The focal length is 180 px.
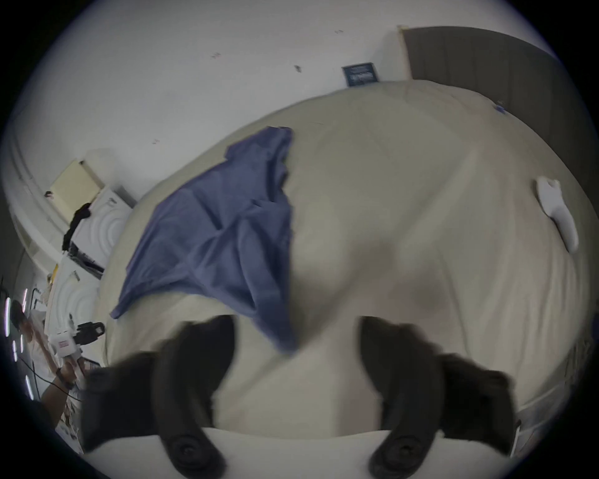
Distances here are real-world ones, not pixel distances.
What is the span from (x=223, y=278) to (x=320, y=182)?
195mm

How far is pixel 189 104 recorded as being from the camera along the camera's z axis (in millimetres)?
679

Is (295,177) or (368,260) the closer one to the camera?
(368,260)

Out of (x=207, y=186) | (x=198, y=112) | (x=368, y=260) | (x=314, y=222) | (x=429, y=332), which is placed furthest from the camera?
(x=198, y=112)

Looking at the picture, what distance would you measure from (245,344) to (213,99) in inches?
43.51

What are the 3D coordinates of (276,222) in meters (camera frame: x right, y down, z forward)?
(-0.031, -0.023, 0.239)

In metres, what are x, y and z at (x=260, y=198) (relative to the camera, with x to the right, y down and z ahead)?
(-0.061, -0.066, 0.271)

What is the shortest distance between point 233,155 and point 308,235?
360mm

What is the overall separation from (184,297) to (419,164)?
42.2 cm

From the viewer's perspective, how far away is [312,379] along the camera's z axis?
130 millimetres

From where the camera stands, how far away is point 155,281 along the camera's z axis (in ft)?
0.933

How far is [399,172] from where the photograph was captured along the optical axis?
0.215 metres

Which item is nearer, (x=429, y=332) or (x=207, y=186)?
(x=429, y=332)

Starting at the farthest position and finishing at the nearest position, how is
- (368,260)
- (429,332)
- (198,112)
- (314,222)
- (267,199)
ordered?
(198,112) > (267,199) > (314,222) > (368,260) > (429,332)

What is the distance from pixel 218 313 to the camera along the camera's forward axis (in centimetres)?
20.5

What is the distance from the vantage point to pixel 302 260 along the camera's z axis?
20.4 cm

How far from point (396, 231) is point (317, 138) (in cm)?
28.2

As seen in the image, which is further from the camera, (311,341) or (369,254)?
(369,254)

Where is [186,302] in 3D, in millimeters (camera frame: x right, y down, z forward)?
(-182, 99, 236)

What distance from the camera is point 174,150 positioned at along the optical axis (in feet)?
2.904

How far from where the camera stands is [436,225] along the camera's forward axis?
160 mm

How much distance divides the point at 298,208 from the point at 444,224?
0.191 metres

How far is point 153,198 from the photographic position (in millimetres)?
747
